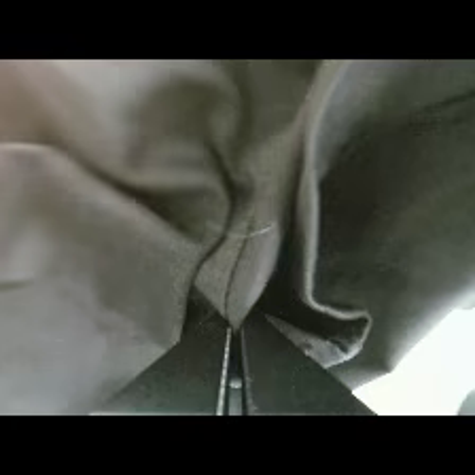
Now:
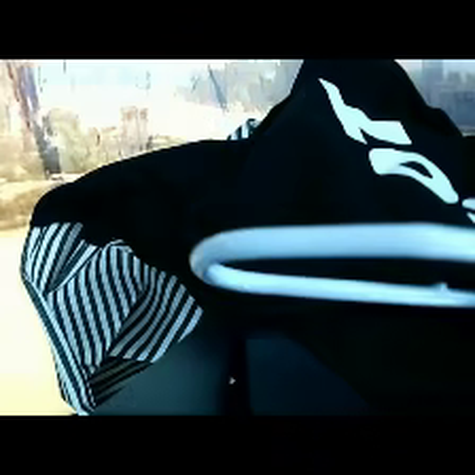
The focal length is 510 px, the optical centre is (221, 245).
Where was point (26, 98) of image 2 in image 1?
out of view
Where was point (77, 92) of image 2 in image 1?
out of view
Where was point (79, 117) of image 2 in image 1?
out of view
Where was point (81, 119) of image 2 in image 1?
out of view
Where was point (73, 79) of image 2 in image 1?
out of view
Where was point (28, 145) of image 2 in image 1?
out of view
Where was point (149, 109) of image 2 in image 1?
out of view
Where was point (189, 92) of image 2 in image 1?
out of view
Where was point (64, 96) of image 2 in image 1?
out of view
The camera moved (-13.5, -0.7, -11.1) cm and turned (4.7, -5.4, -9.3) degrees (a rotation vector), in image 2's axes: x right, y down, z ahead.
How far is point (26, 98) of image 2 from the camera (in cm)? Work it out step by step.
Match in image 1: out of view, so can't triangulate
Depth ≈ 32.2 cm
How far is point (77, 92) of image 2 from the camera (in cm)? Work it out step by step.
Match in image 1: out of view, so can't triangulate
Depth ≈ 33.3 cm
